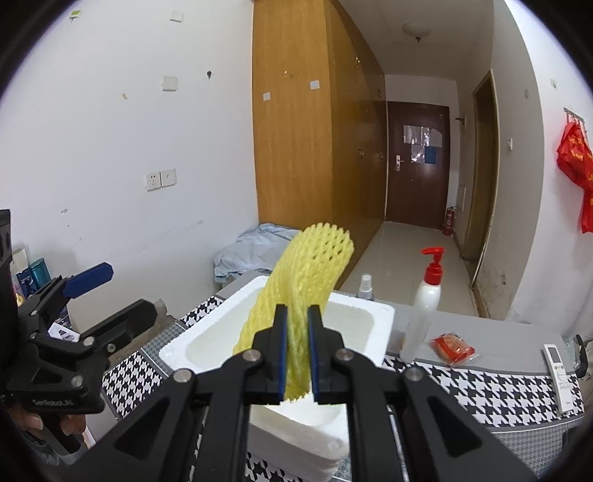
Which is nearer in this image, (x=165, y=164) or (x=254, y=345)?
(x=254, y=345)

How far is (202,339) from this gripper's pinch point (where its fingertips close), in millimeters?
123

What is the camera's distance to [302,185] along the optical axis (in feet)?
4.703

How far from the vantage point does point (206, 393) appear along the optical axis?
0.062 m

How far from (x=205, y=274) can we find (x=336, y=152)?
1123 mm

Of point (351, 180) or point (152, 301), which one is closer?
point (152, 301)

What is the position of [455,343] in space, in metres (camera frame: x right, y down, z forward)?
(0.287, 0.164, 0.314)

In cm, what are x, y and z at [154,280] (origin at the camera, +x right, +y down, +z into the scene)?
(-74.5, 14.8, 101.5)

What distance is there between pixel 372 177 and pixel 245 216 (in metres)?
1.567

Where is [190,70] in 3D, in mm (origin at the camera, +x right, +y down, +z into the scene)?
(-597, -1022, 861)

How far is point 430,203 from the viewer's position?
316.5 cm

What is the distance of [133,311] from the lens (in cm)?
10.1

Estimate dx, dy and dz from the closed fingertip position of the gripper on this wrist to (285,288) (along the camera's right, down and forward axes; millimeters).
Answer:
(-8, -15, 4)

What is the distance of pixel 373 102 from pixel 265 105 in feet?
5.075

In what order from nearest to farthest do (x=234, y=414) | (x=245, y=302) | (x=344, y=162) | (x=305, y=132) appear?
(x=234, y=414) < (x=245, y=302) < (x=305, y=132) < (x=344, y=162)

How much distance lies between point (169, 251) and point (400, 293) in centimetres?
173.5

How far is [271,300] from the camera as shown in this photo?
0.134 meters

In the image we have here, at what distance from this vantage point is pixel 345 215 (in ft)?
5.489

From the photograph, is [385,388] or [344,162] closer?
[385,388]

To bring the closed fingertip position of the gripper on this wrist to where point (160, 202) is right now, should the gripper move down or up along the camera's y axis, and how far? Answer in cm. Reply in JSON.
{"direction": "up", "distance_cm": 28.7}

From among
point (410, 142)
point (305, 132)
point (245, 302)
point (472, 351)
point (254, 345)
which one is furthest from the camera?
point (410, 142)

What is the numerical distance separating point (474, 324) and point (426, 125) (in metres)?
3.561

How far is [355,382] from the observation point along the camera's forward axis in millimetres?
63

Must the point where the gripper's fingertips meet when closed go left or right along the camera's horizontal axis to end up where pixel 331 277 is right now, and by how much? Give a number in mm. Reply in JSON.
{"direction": "right", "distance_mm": 19}

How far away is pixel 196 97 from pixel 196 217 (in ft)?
2.344

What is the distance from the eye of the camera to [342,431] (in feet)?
0.359

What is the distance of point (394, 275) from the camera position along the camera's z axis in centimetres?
203.5
